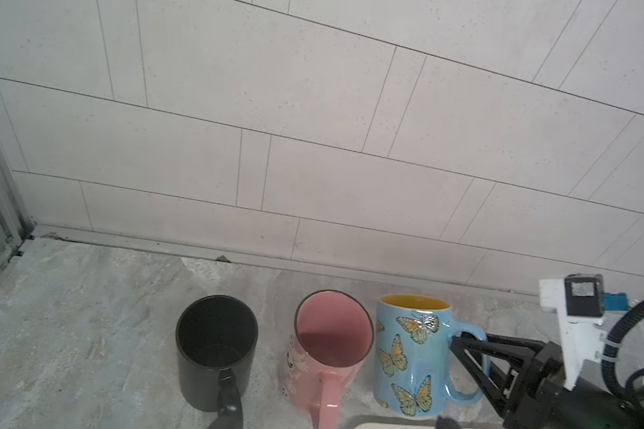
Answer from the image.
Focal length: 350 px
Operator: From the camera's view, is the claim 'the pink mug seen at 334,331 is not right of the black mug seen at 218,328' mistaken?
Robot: Yes.
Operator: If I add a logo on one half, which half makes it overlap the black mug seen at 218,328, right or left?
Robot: Left.
